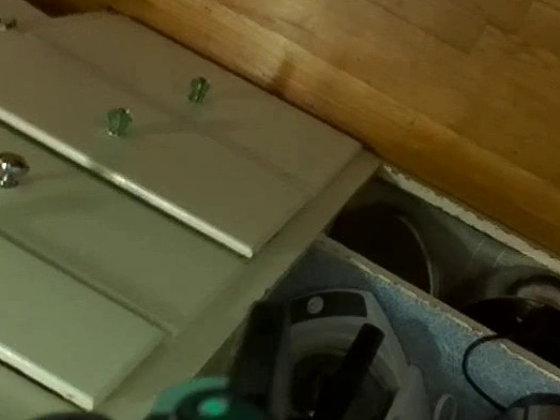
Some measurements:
the surface at (188,333) or the surface at (378,377) in front: surface at (188,333)
the chrome knob at (12,170) depth from viewpoint (centimetres): 77
camera depth of the surface at (145,362) (centimetres): 64
the surface at (380,34) camera range (centimetres): 121
the surface at (377,274) observed depth (centimetres): 98
camera range to the surface at (222,288) (centimetres): 77
lens-to-surface at (518,188) distance (centimetres): 121
